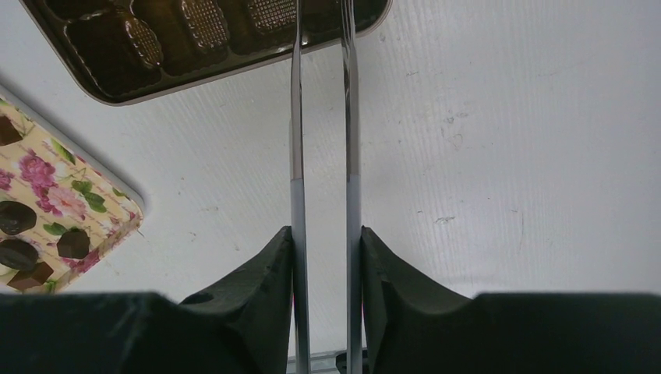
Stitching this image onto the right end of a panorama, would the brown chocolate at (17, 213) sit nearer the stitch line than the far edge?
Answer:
yes
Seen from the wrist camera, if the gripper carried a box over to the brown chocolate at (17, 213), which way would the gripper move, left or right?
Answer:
left
